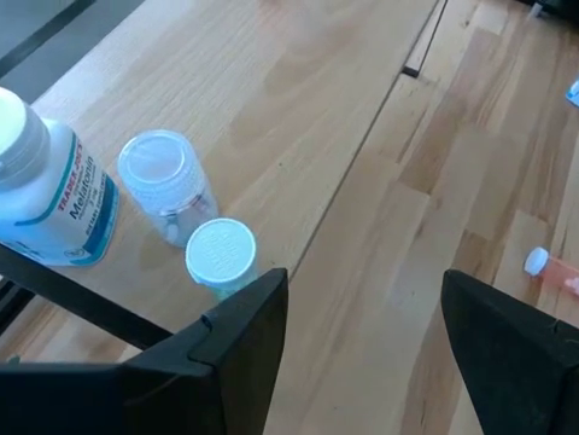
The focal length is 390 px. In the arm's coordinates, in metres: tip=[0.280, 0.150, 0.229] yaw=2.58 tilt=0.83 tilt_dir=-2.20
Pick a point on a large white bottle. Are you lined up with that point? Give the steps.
Large white bottle: pixel (22, 175)
Where the gripper would land if it went straight down: (328, 379)
Offset right in the picture: about -0.126 m
Offset up in the picture: about 0.047 m
Picture right, in the arm's axes = (cos(yaw), sin(yaw)) = (cos(2.58), sin(2.58)) = (-0.846, 0.533)
Picture up, in the arm's axes = (-sin(yaw), cos(yaw)) = (-0.533, -0.846)
Move = offset right * picture right + offset up * picture up = -0.126 * (-0.846, 0.533) + 0.047 * (-0.533, -0.846) = (0.082, -0.107) m
Goal = tip + move = (0.280, 0.150) + (0.082, -0.107) = (0.362, 0.043) m
Length of the move = sqrt(0.082^2 + (-0.107)^2) = 0.135 m
Lined up (within 0.02 m)? 0.135 >= 0.02, so no
